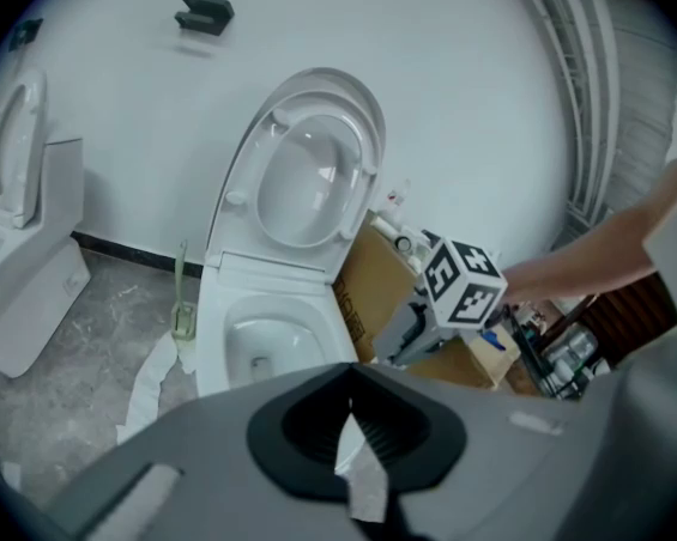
Question: what depth is pixel (494, 286) at
Reply in plain English.
Answer: Judging by eye, pixel (494, 286) is 150 mm from the camera.

Question: Could you tell me how far apart pixel (243, 245) and pixel (292, 322) really are? Reply in plain English.
Answer: The distance separating pixel (243, 245) and pixel (292, 322) is roughly 273 mm.

Question: how far apart pixel (270, 134) and pixel (209, 144)
Reply in plain English.
Answer: The Euclidean distance from pixel (270, 134) to pixel (209, 144) measures 424 mm.

Question: Say the depth of pixel (255, 284). Reply in plain English.
Answer: The depth of pixel (255, 284) is 436 mm.

Question: Looking at this photo, is pixel (270, 134) farther from the camera than pixel (189, 231)? True or false?
Answer: false

Question: What's the depth to pixel (292, 322)? Reply in plain English.
Answer: The z-distance from the camera to pixel (292, 322) is 546 mm.

Question: What's the spatial distance between pixel (189, 231) and pixel (255, 284)? Reply in plain English.
Answer: The actual distance between pixel (189, 231) and pixel (255, 284) is close to 545 mm.

